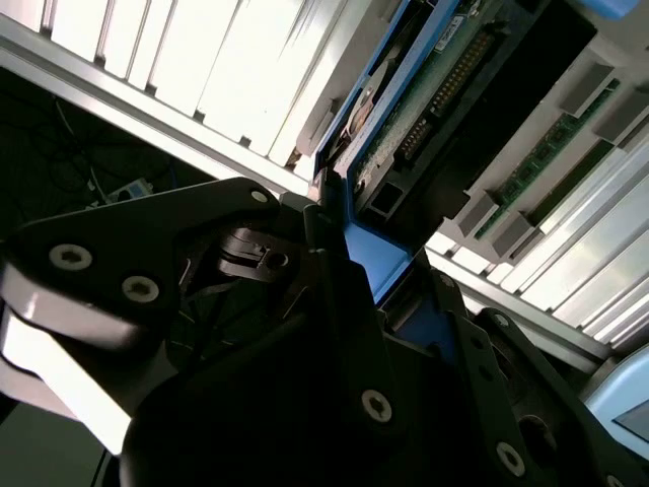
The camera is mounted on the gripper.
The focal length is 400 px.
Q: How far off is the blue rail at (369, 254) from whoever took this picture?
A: 0.130m
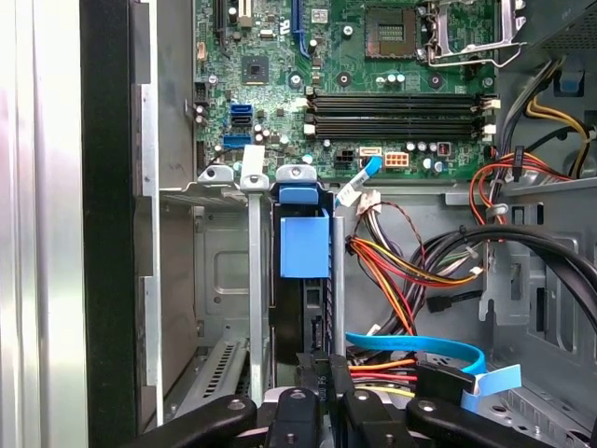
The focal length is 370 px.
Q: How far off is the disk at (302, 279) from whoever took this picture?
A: 0.166m
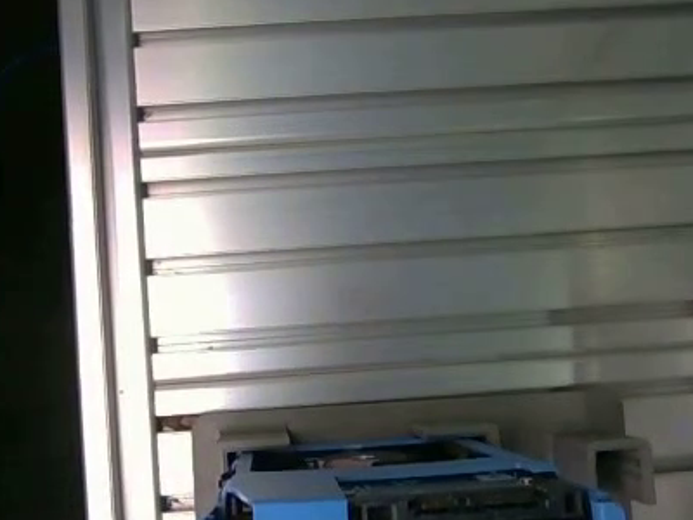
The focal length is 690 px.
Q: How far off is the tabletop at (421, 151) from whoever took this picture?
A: 0.363m
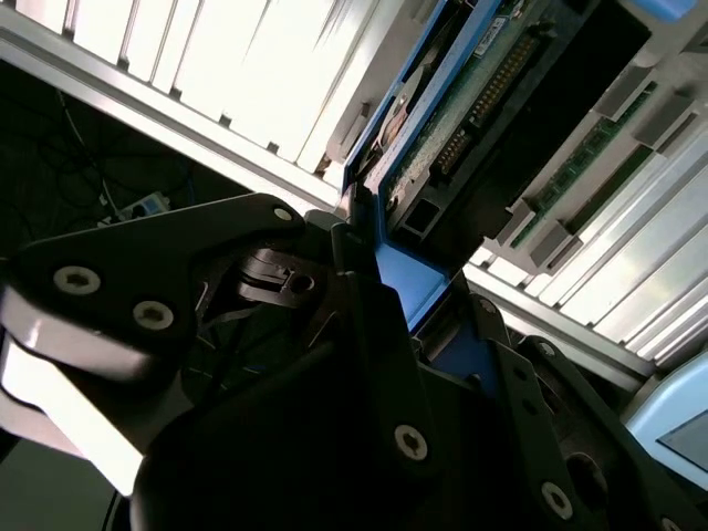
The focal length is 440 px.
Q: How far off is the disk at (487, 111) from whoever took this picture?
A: 0.119m
